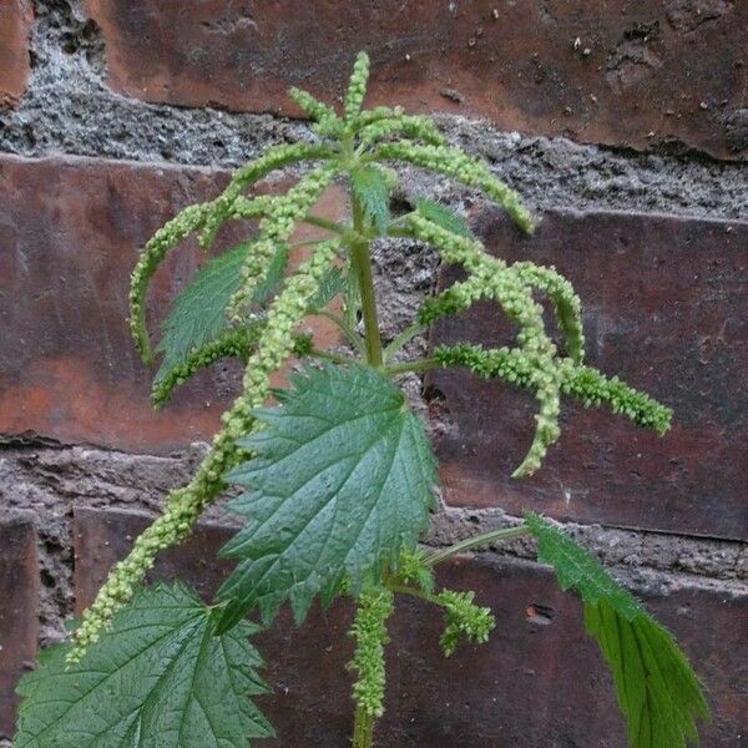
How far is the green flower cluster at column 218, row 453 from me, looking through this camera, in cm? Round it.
Maybe 23 centimeters.
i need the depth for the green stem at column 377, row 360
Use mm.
Its depth is about 269 millimeters.
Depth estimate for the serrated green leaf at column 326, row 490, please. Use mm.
It's roughly 237 millimeters from the lens.
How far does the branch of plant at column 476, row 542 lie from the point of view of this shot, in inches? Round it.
The depth is 12 inches.
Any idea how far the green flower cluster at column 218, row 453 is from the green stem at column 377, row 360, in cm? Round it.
roughly 5 centimeters
